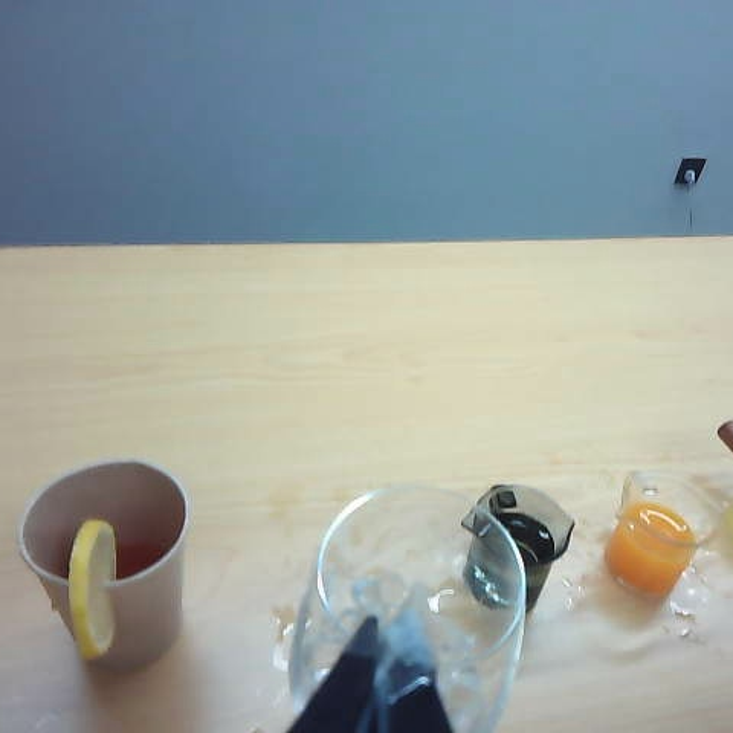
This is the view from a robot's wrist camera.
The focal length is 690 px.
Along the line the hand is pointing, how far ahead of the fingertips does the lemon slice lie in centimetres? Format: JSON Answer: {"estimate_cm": 15.0}
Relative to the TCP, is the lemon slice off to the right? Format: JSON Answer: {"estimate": false}
